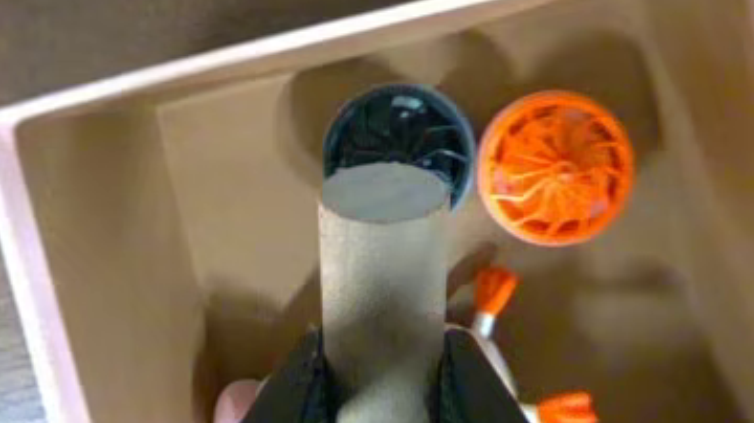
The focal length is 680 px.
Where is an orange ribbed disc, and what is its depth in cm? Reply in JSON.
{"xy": [553, 153], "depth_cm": 22.8}
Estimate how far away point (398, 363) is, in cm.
8.7
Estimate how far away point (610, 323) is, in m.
0.253
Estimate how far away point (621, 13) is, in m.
0.248
